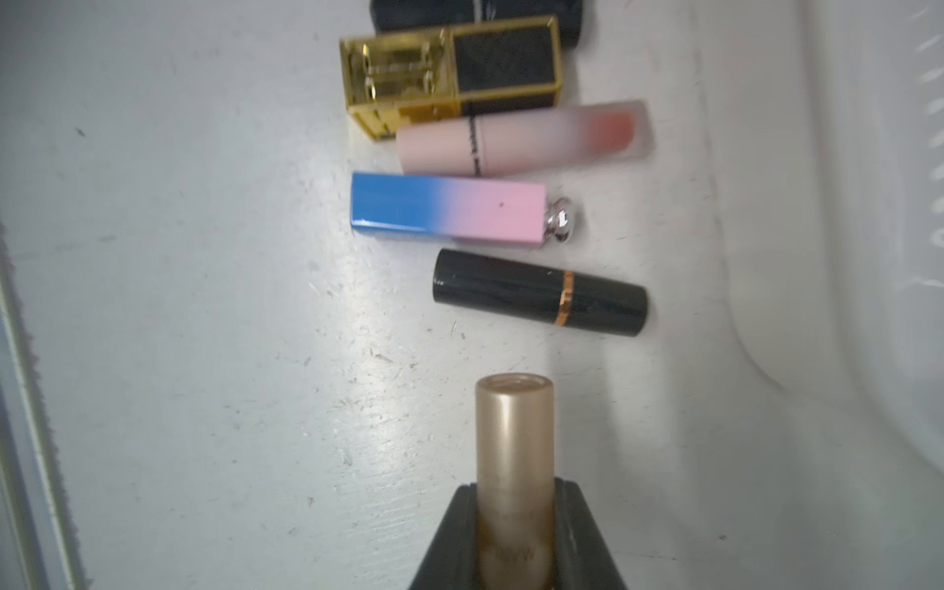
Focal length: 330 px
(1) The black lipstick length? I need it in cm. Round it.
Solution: approx. 8 cm
